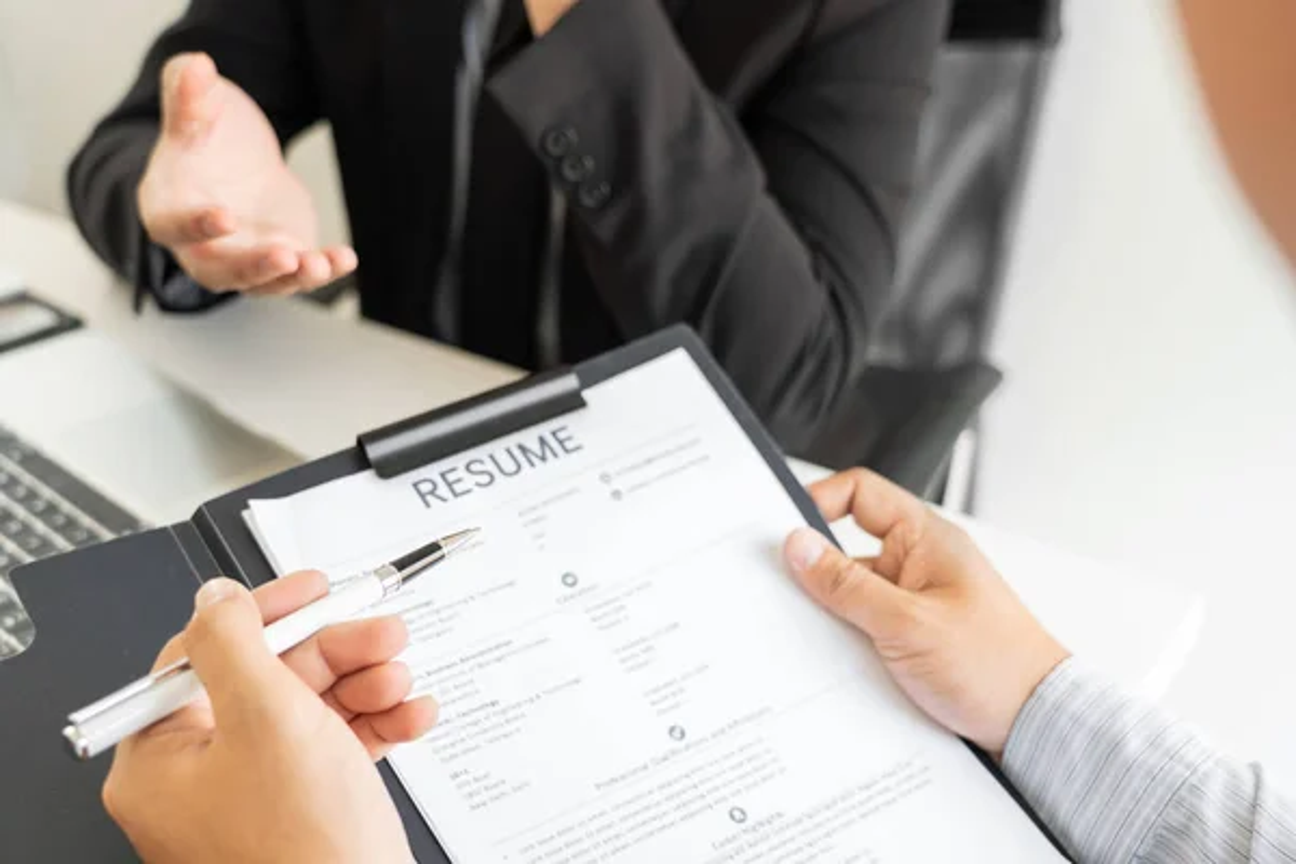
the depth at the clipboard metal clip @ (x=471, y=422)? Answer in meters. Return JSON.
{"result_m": 0.832}

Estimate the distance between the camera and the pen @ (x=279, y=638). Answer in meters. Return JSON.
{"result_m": 0.692}

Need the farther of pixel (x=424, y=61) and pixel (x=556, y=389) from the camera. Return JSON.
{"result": "pixel (x=424, y=61)"}

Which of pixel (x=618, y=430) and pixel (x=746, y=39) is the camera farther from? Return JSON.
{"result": "pixel (x=746, y=39)"}

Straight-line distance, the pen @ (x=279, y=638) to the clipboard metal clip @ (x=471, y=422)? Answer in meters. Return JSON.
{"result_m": 0.169}

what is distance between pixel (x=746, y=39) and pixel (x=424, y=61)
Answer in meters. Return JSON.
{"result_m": 0.204}

